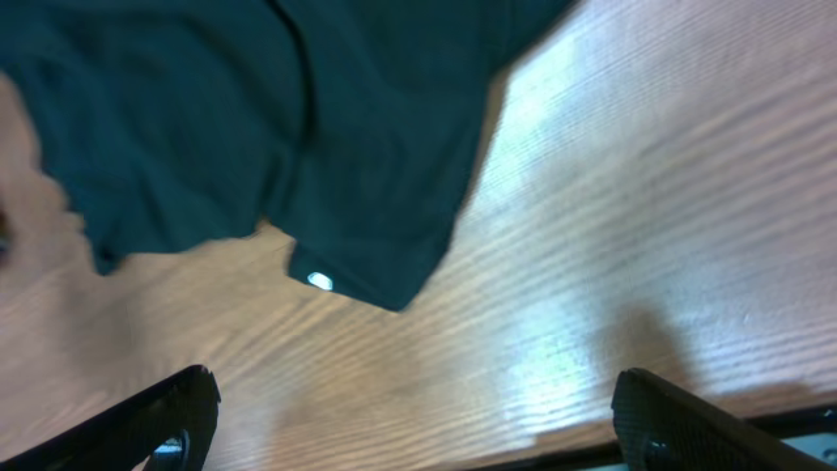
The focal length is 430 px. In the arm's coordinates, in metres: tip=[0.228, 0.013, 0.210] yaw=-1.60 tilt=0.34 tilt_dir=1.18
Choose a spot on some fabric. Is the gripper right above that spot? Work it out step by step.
Fabric: at (230, 111)
Going straight down, the gripper lands at: (518, 190)
Offset right in the image ≈ -0.228 m
Offset up in the image ≈ 0.051 m
Image right, in the arm's axes = (cos(yaw), sin(yaw)) = (cos(-1.60), sin(-1.60)) = (-0.029, -1.000)
Image up, in the arm's axes = (-sin(yaw), cos(yaw)) = (1.000, -0.029)
Move = offset right × image right + offset up × image up = -0.228 × (-0.029, -1.000) + 0.051 × (1.000, -0.029) = (0.058, 0.227) m
Goal = tip + move = (0.228, 0.013) + (0.058, 0.227) = (0.286, 0.240) m
Length of the move = √(0.058² + 0.227²) = 0.234 m
Lined up (within 0.02 m)? 0.234 ≥ 0.02, so no
